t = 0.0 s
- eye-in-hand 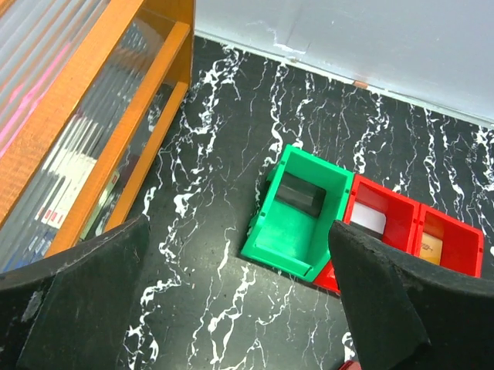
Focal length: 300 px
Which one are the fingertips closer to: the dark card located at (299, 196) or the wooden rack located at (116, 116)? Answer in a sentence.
The wooden rack, it's closer.
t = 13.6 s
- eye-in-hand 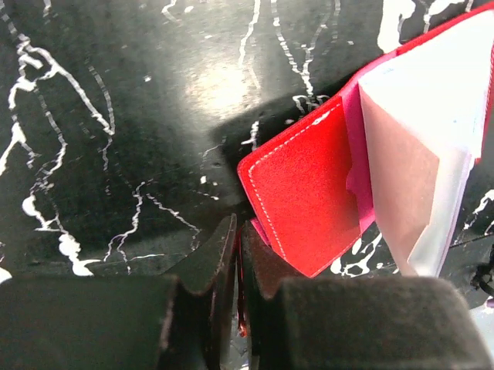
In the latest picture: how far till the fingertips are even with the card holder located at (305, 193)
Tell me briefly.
0.012 m along the approach axis.
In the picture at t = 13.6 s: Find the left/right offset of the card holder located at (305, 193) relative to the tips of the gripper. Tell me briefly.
0.033 m right, approximately.
